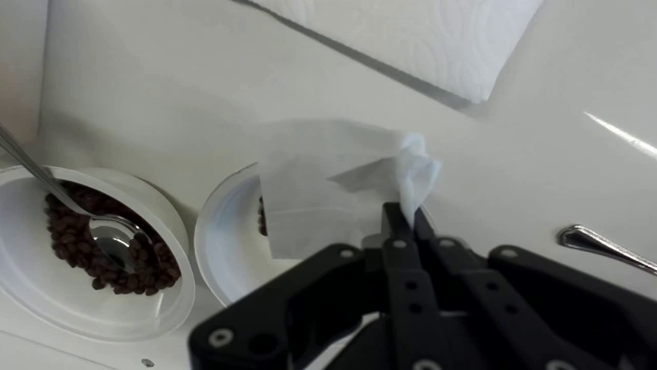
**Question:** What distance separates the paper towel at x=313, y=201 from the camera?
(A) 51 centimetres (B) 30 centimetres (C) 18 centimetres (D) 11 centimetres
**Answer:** (C)

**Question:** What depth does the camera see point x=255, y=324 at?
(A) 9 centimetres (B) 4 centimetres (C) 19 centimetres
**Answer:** (A)

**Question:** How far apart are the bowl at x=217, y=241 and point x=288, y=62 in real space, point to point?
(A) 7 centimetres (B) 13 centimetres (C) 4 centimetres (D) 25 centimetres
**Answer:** (B)

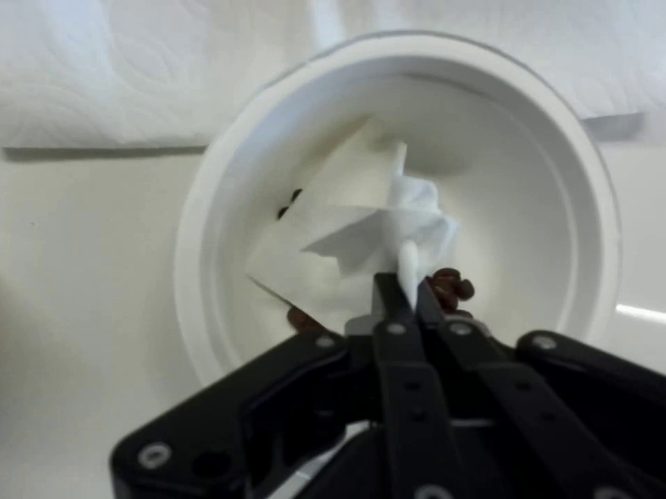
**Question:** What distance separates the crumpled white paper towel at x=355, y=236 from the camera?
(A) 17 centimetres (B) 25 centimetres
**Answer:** (A)

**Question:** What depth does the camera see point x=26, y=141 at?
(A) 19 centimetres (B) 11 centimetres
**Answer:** (A)

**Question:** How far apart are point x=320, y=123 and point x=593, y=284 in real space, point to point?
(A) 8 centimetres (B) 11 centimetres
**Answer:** (B)

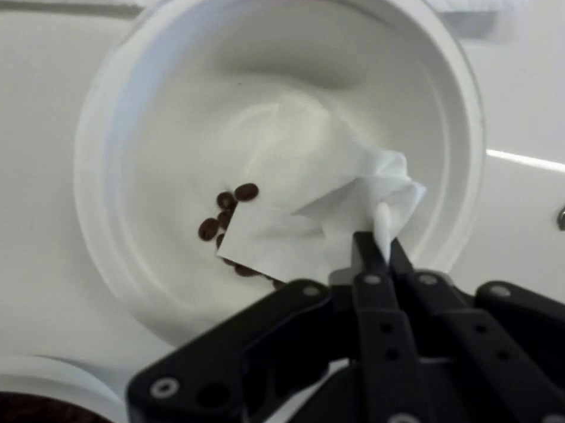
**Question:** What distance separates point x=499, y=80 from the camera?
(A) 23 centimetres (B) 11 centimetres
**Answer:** (A)

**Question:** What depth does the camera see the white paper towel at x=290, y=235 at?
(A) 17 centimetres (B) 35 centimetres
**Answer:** (A)

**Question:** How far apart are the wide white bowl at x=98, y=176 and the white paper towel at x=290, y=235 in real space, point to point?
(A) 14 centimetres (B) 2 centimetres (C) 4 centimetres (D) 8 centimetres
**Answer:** (D)

